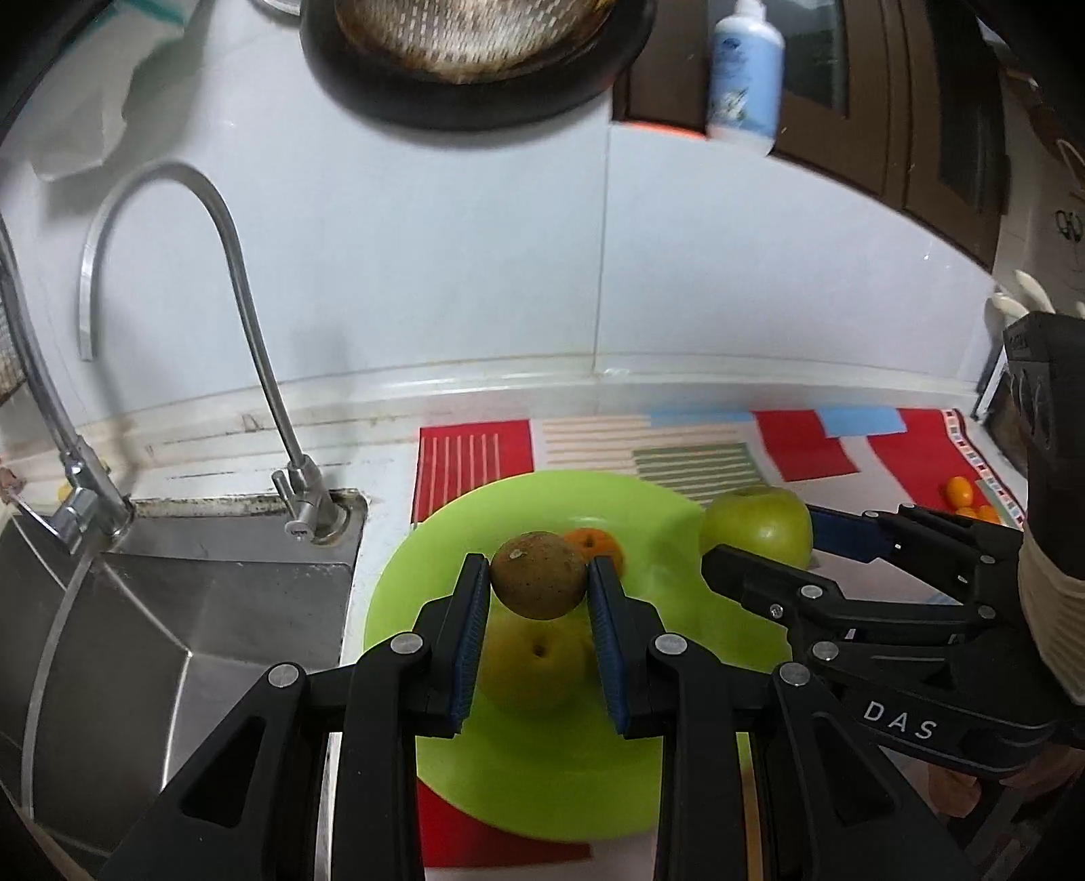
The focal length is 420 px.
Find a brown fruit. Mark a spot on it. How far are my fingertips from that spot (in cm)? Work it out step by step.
Where the fingertips would meet: at (537, 569), depth ≈ 13.1 cm
Brown fruit: at (536, 573), depth ≈ 11.4 cm
Forward = object depth - fingertip depth = 11.4 - 13.1 = -1.7 cm
Right of the fingertips ≈ 0.0 cm
Down from the fingertips ≈ -0.3 cm
Distance = sqrt(forward^2 + right^2 + down^2) = sqrt((-1.7)^2 + 0.0^2 + (-0.3)^2) = 1.7 cm
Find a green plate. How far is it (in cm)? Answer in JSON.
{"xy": [559, 778], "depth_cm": 14.1}
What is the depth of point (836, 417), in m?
0.359
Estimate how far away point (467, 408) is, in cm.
33.2
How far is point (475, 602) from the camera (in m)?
0.098
